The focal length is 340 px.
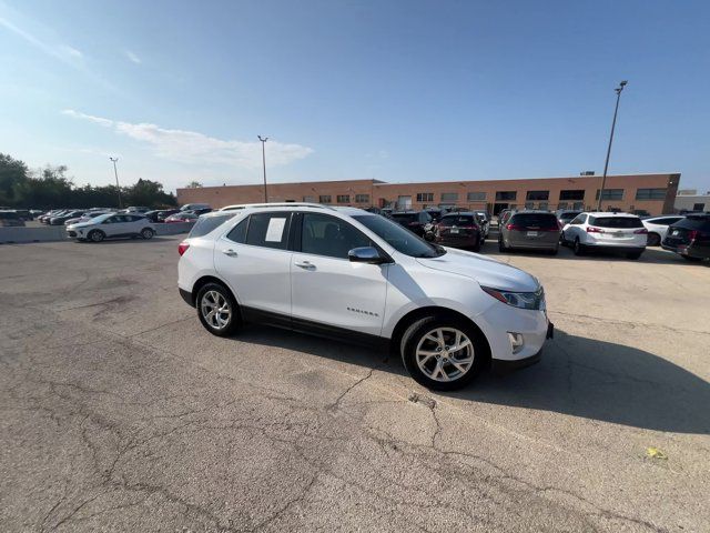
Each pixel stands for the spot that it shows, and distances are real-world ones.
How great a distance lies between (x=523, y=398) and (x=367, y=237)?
2.21 m

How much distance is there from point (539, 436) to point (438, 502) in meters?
1.15

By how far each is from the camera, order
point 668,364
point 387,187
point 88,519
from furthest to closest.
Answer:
point 387,187 → point 668,364 → point 88,519

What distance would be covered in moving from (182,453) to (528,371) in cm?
346

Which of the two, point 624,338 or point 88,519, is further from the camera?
point 624,338

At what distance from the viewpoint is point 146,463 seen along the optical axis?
2357 millimetres

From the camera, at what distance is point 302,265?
3824mm

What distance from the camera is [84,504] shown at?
2.03 metres

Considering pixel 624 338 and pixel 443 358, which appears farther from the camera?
pixel 624 338

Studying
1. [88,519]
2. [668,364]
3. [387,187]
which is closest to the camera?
[88,519]

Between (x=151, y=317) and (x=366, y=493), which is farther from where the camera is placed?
(x=151, y=317)

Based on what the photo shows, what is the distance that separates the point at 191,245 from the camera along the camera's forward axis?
473 centimetres

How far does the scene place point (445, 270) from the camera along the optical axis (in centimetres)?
329

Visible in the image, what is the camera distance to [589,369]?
380cm

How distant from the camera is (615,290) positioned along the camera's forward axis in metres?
7.37

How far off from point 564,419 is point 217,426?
2955 mm

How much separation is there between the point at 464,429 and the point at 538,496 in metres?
0.71

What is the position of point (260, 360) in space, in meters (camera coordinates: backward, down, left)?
(-3.94, 1.10, 1.11)

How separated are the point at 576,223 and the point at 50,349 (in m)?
15.7

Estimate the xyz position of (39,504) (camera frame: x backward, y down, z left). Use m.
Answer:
(-2.02, 1.43, 1.90)

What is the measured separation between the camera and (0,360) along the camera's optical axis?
3.91 metres

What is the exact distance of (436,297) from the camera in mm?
3166

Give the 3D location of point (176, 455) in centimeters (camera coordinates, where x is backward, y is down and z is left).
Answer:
(-243, 137, 129)
